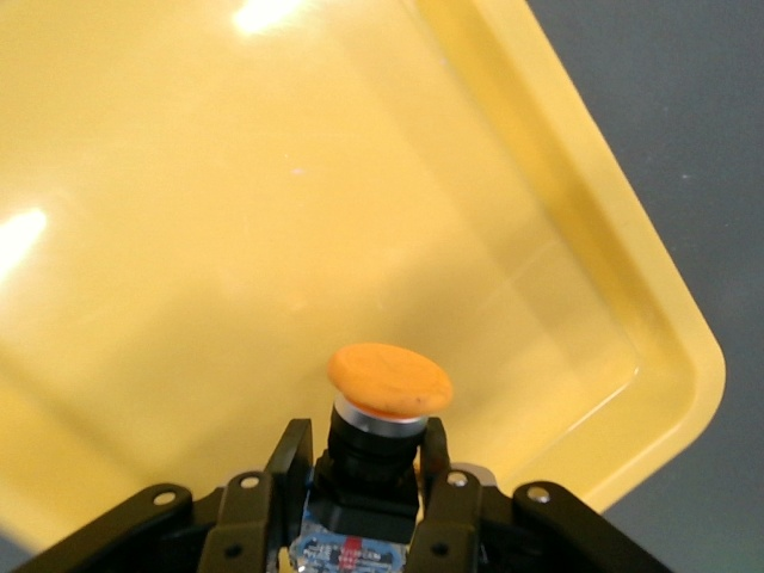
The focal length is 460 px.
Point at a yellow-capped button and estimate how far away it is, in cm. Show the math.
Position in the image: (390, 381)
Endpoints: (327, 366), (452, 397)
Span in pixels = √((452 − 327)² + (397 − 366)²) = 129 px
Physical span ≈ 4.0 cm
Depth = focal length × physical span / span in pixels = 460 × 4.0 / 129 = 14.3 cm
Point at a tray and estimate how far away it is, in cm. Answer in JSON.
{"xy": [299, 179], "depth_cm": 18.2}
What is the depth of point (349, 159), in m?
0.183
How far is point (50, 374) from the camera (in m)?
0.184
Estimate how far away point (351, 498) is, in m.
0.129
